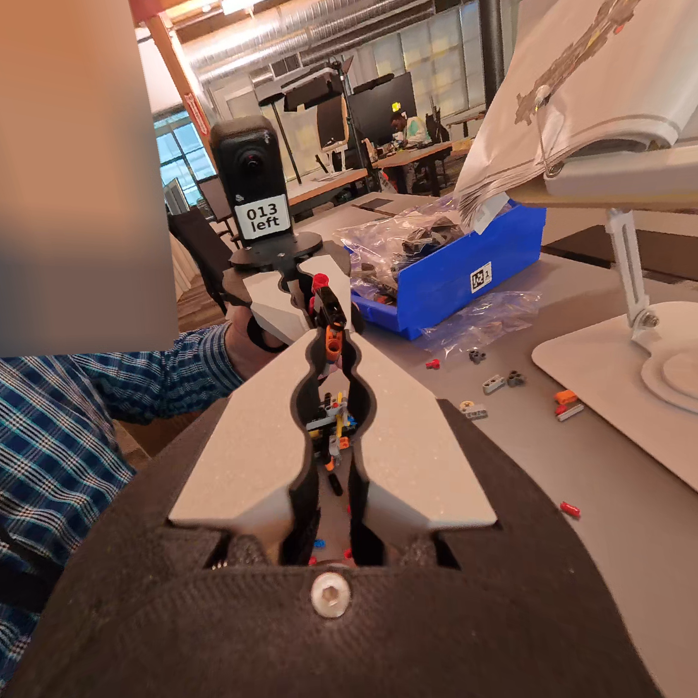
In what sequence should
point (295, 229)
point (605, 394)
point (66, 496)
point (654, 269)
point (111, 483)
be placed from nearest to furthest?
point (66, 496) → point (111, 483) → point (605, 394) → point (654, 269) → point (295, 229)

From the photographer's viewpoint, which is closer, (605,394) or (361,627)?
(361,627)

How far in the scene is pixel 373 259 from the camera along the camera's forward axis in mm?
501

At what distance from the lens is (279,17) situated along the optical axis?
4680 mm

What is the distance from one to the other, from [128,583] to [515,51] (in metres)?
0.513

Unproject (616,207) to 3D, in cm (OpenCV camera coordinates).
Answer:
(17.8, -9.4, 23.7)

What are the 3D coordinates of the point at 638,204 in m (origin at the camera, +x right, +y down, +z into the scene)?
(0.179, -0.089, 0.221)

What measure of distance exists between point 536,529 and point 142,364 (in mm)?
421

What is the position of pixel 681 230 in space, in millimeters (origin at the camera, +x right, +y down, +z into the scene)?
(448, -159, 483)

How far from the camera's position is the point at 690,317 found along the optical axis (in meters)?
0.333

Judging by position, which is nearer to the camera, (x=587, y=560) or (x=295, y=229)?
(x=587, y=560)

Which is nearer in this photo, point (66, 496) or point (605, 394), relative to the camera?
point (66, 496)

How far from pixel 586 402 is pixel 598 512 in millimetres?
99

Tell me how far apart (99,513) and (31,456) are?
0.206ft

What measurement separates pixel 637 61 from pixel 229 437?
0.293 m

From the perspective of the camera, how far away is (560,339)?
362 mm

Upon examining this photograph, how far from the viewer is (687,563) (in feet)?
0.600

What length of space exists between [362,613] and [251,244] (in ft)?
0.904

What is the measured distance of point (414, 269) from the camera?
1.322ft

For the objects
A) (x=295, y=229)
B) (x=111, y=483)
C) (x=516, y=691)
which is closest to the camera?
(x=516, y=691)

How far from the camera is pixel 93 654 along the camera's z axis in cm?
4.0

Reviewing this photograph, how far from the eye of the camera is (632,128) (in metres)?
0.196

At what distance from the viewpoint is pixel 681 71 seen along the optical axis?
18.9cm
